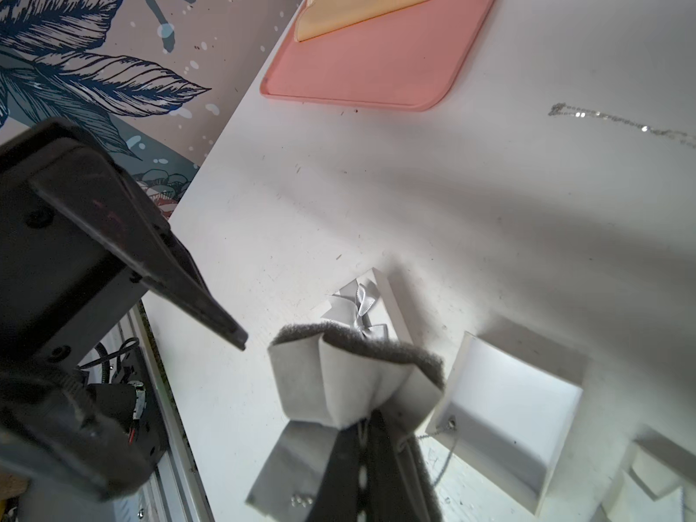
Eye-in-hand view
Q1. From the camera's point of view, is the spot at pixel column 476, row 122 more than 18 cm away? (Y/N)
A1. Y

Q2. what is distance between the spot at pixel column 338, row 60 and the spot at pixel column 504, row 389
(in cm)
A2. Roughly 45.5 cm

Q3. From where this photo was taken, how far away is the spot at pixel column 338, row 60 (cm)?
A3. Roughly 44.1 cm

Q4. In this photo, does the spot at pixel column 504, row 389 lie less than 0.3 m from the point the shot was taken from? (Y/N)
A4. Y

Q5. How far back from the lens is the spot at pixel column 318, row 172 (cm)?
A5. Roughly 39.2 cm

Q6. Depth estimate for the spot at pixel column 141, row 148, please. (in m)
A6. Roughly 0.584 m

